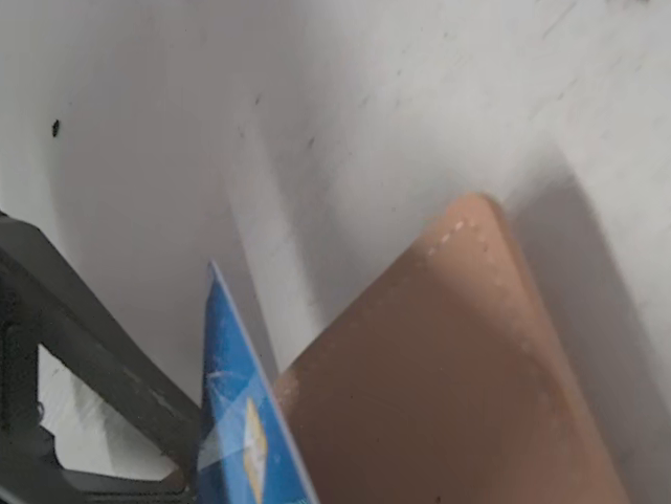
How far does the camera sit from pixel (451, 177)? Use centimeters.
About 10.9 centimeters.
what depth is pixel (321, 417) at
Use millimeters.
Around 114 millimeters.
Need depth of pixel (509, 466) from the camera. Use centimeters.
It's about 9.2 centimeters away.
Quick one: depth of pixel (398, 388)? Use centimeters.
Depth: 10.6 centimeters.
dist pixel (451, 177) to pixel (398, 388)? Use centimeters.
Just about 2.9 centimeters.
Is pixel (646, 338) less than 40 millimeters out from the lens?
nope
